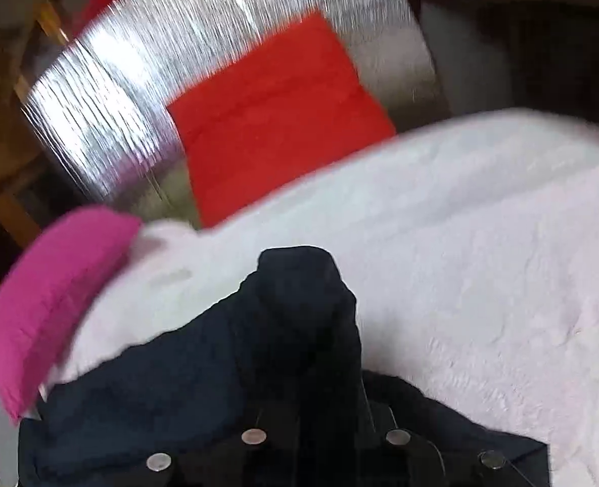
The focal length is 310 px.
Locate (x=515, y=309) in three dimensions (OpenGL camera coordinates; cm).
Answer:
(13.1, -3.5, -15.3)

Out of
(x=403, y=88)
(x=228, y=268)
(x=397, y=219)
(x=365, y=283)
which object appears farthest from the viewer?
(x=403, y=88)

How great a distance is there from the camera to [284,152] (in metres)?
0.495

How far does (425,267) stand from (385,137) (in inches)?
12.98

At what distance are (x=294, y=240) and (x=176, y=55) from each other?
0.585 m

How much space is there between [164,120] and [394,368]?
2.452 feet

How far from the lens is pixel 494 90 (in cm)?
60.5

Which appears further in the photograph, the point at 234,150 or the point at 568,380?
the point at 234,150

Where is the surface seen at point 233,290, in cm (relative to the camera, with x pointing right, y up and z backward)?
(-7.1, -4.9, -32.4)

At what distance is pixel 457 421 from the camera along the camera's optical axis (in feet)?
0.383

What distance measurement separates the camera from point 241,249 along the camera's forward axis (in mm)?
381

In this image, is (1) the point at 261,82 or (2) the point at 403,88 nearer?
(1) the point at 261,82

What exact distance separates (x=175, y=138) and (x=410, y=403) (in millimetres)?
766

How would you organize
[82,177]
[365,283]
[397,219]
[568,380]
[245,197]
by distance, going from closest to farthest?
[568,380] < [365,283] < [397,219] < [245,197] < [82,177]

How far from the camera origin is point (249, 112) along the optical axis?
1.766ft

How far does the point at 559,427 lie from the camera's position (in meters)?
0.091

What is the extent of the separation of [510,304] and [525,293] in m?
0.014

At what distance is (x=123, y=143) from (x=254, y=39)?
1.355 feet

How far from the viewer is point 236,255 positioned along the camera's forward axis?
14.81 inches

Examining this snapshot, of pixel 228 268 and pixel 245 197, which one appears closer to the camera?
pixel 228 268

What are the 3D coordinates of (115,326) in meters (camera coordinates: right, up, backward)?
(-0.263, -0.106, -0.374)

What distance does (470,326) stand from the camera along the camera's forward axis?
0.162 m

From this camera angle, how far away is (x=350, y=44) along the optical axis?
571mm
